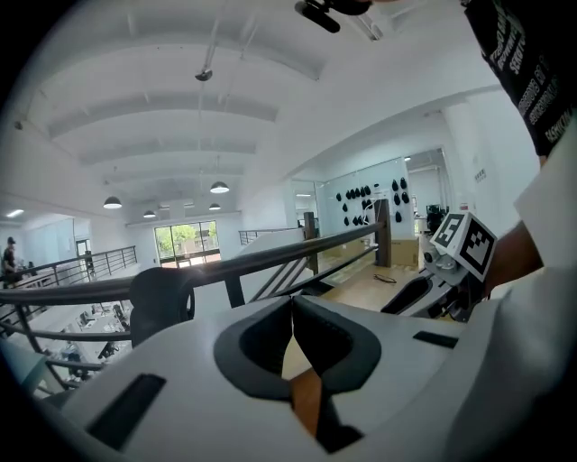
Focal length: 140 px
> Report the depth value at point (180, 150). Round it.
2.8 meters
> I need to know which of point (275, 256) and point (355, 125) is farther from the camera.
point (355, 125)
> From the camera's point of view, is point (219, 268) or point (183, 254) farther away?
point (183, 254)
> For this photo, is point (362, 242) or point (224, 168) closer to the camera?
point (362, 242)
